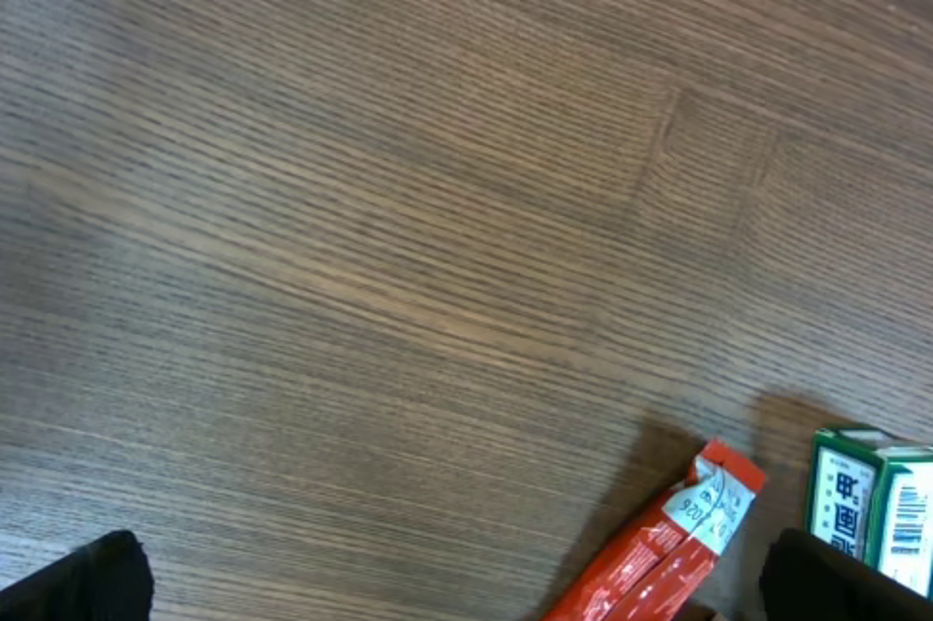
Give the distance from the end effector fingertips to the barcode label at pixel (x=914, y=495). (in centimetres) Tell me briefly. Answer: Close to 16.6 cm.
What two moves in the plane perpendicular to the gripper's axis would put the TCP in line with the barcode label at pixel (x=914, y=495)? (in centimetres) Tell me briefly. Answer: It's 13.8 cm right and 5.1 cm down.
